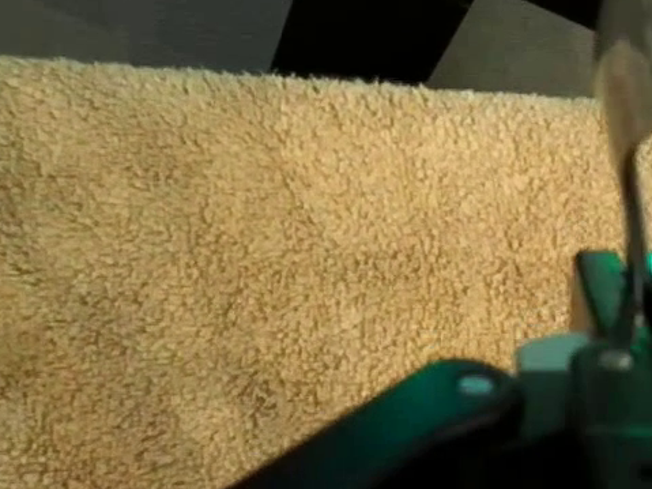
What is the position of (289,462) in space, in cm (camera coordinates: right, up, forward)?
(-0.4, -2.3, 10.7)

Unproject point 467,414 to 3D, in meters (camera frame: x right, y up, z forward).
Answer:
(0.016, -0.019, 0.113)

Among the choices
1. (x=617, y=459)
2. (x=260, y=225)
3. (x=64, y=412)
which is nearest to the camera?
(x=617, y=459)

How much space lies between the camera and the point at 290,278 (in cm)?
30.6

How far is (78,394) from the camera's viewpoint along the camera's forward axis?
277mm

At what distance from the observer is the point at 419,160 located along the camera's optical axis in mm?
337

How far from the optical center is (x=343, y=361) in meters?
0.299

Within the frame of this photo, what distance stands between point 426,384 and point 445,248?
0.679 feet

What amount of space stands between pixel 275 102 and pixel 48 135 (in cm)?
7.1

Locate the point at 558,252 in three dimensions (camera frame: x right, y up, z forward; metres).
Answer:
(0.080, -0.003, 0.335)

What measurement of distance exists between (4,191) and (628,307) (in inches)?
8.09

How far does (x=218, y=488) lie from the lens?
27.5 cm

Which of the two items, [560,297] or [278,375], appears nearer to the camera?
[278,375]

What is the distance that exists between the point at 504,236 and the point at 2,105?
0.161 meters

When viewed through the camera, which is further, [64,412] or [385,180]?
[385,180]

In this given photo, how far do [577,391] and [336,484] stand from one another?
0.034 meters

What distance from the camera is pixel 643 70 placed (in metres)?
0.132

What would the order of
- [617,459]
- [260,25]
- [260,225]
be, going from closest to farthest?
1. [617,459]
2. [260,225]
3. [260,25]

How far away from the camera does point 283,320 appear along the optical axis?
0.984ft

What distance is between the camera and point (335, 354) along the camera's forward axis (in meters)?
0.299

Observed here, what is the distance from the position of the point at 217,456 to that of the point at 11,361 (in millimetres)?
59

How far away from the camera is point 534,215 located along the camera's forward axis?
339mm

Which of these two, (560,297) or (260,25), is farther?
(260,25)
